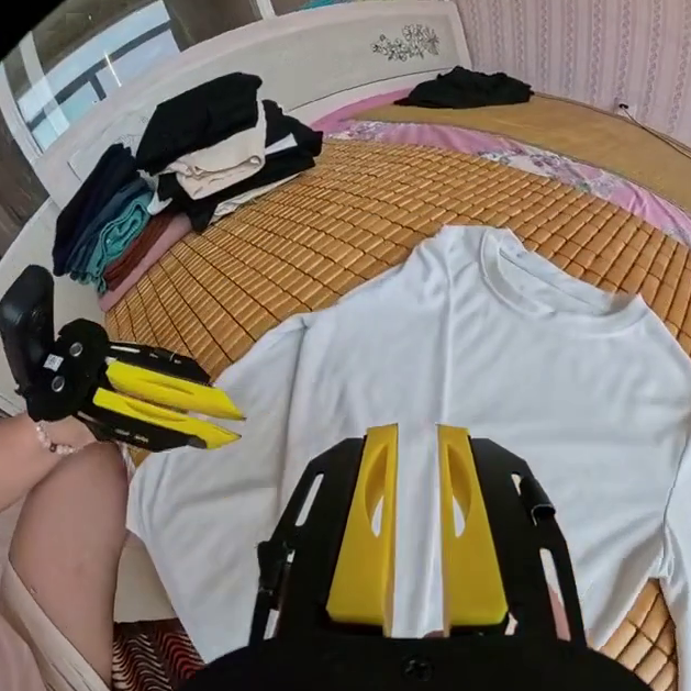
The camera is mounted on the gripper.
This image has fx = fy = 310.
The depth at pixel <599, 410> is 0.210 meters.
Pixel <590, 313> appears at a camera distance of 0.270 meters.
The distance between the camera and pixel <430, 461> comes out to 0.236 meters.
Pixel <281, 240> and pixel <196, 548> differ in depth, and the closer of them is pixel <196, 548>.
